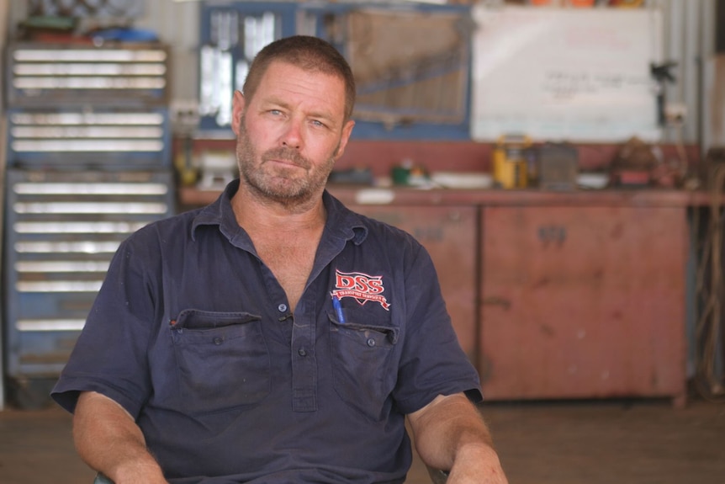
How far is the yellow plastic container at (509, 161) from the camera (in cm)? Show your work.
Edge pixels: (512, 134), (512, 188)
True size ≈ 27.3 cm
Size in the image = 188 − 134 = 54 px
Focal length ≈ 990 px
Distance = focal length × true size ÷ size in the image = 990 × 27.3 ÷ 54 = 500.5 cm
